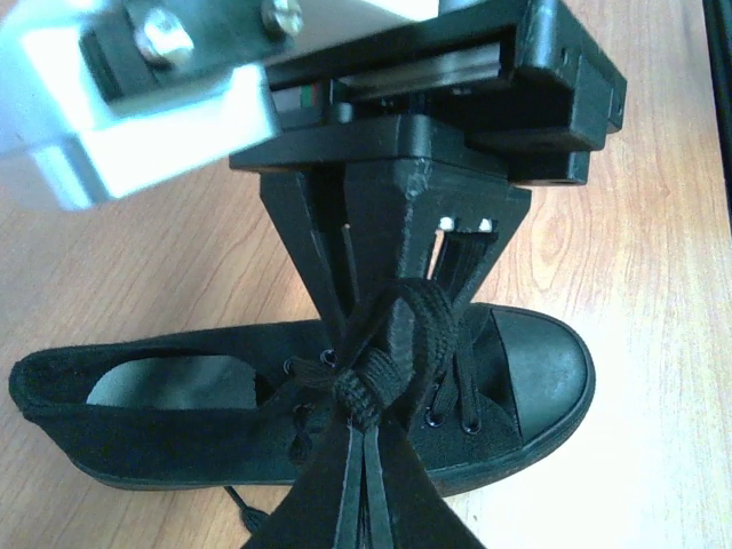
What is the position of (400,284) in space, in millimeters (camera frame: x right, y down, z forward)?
(9, 2, 103)

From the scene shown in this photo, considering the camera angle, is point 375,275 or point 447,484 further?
point 447,484

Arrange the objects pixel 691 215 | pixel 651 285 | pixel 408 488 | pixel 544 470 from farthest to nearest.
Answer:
pixel 691 215 → pixel 651 285 → pixel 544 470 → pixel 408 488

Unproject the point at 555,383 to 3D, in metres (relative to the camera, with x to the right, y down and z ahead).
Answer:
(0.090, 0.050, 0.208)

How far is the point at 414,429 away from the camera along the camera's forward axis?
0.199m

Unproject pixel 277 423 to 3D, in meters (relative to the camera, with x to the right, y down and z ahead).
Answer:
(-0.035, 0.061, 0.184)

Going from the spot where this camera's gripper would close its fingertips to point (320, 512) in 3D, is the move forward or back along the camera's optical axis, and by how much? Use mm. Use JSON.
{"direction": "back", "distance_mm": 37}

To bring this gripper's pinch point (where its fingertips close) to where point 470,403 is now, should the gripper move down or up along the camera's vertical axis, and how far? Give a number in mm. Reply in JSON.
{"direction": "down", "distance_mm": 22}

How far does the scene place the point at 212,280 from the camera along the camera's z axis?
26.2 centimetres

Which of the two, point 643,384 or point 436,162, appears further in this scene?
point 643,384

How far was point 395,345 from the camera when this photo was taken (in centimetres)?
10.4

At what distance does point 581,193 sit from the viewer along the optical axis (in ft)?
1.069

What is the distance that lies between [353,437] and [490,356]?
0.145 meters

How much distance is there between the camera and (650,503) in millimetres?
230

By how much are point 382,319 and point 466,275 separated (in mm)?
42

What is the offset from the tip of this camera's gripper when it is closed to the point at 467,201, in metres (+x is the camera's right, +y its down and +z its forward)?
(0.025, -0.053, 0.016)

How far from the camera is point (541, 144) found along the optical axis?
10.5 cm

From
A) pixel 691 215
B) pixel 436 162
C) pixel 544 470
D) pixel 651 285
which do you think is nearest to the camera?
pixel 436 162

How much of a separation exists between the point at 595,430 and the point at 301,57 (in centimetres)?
24.1

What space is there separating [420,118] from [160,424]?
0.153 meters

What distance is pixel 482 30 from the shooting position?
0.262ft

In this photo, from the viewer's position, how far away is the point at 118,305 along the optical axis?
0.814ft

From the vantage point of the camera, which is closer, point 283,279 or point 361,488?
point 361,488

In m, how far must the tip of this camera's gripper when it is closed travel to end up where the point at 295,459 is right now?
0.102

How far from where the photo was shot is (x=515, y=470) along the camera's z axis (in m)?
0.204

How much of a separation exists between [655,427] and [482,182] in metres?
0.220

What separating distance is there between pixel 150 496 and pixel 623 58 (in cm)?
50.0
